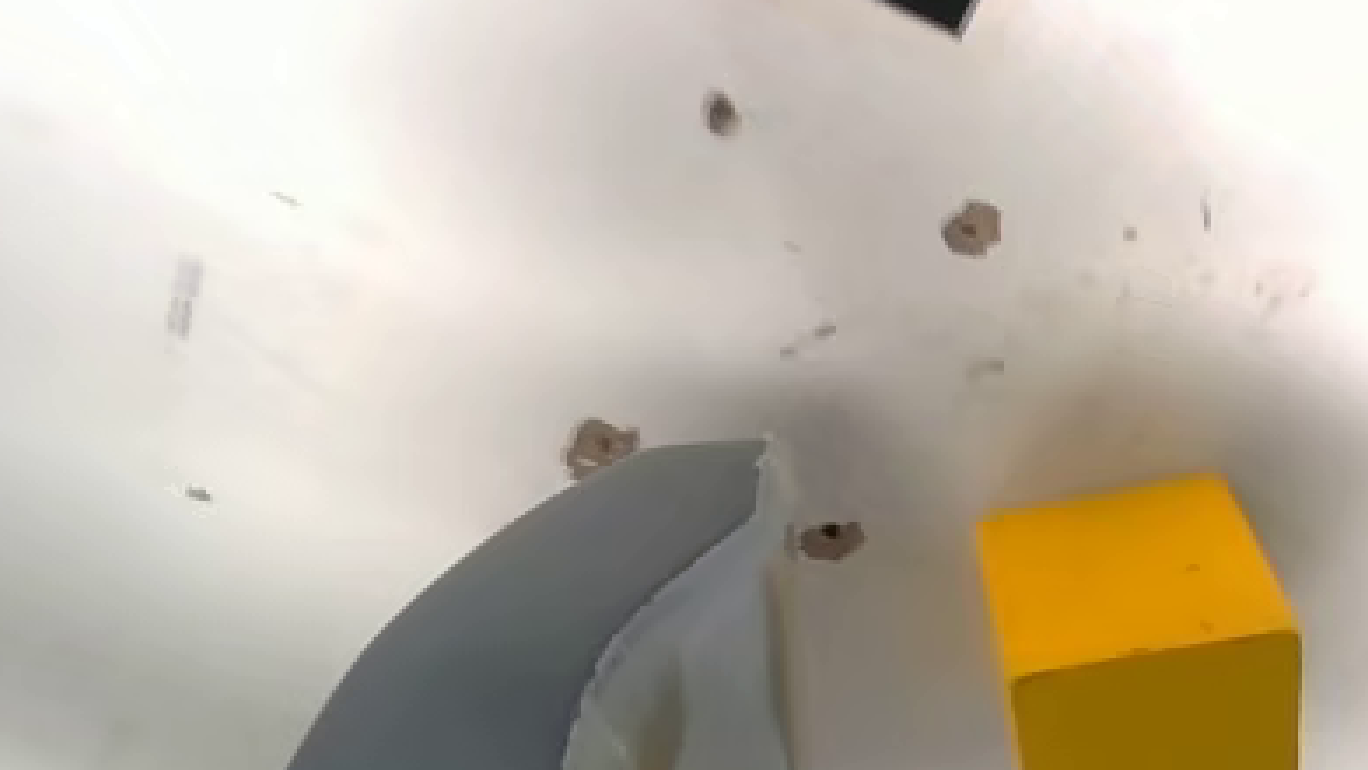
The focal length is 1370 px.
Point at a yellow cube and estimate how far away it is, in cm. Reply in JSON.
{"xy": [1149, 638], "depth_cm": 18.6}
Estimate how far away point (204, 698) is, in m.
0.240
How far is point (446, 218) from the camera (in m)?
0.189
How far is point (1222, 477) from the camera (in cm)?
21.5
